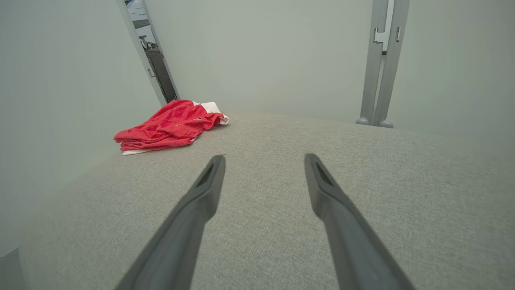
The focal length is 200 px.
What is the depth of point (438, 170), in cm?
24.6
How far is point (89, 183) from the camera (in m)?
0.369
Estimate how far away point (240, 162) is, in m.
0.325
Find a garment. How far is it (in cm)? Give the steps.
Pixel: (174, 116)
Edge pixels: (123, 154), (215, 103)
Size in the image = sqrt((215 - 123)**2 + (154 - 103)**2) = 105 px
True size ~ 24.6 cm
Depth = focal length * true size / size in the image = 200 * 24.6 / 105 = 46.9 cm
